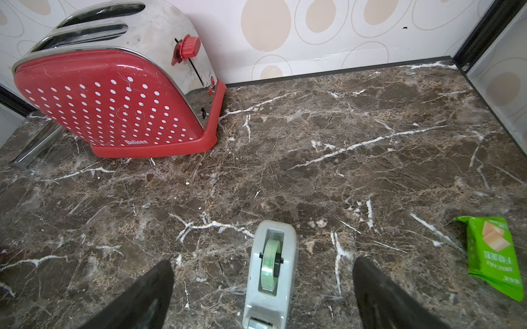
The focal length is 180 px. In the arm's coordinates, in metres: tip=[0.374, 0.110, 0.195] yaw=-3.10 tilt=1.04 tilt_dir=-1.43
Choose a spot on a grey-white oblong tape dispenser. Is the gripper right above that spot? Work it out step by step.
Grey-white oblong tape dispenser: at (275, 250)
Where the gripper would land: (283, 280)
Offset right in the picture ≈ -0.007 m
Offset up in the picture ≈ 0.026 m
Picture right, in the arm's axes = (cos(yaw), sin(yaw)) = (cos(-3.10), sin(-3.10)) = (-0.999, -0.042)
Picture up, in the arm's axes = (-sin(yaw), cos(yaw)) = (0.042, -0.999)
Move = offset right * picture right + offset up * picture up = -0.007 * (-0.999, -0.042) + 0.026 * (0.042, -0.999) = (0.008, -0.026) m
New position = tip + move = (0.374, 0.110) + (0.008, -0.026) = (0.382, 0.084) m
Distance to move = sqrt(0.008^2 + (-0.026)^2) = 0.027 m
Lined up (within 0.02 m)? 0.027 >= 0.02, so no
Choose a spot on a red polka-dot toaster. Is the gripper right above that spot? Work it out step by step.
Red polka-dot toaster: at (118, 74)
Where the gripper would land: (283, 280)
Offset right in the picture ≈ -0.189 m
Offset up in the picture ≈ 0.205 m
Picture right, in the arm's axes = (cos(yaw), sin(yaw)) = (cos(-3.10), sin(-3.10)) = (-0.999, -0.042)
Picture up, in the arm's axes = (-sin(yaw), cos(yaw)) = (0.042, -0.999)
Move = offset right * picture right + offset up * picture up = -0.189 * (-0.999, -0.042) + 0.205 * (0.042, -0.999) = (0.197, -0.197) m
New position = tip + move = (0.374, 0.110) + (0.197, -0.197) = (0.571, -0.087) m
Distance to move = sqrt(0.197^2 + (-0.197)^2) = 0.279 m
Lined up (within 0.02 m)? 0.279 >= 0.02, so no
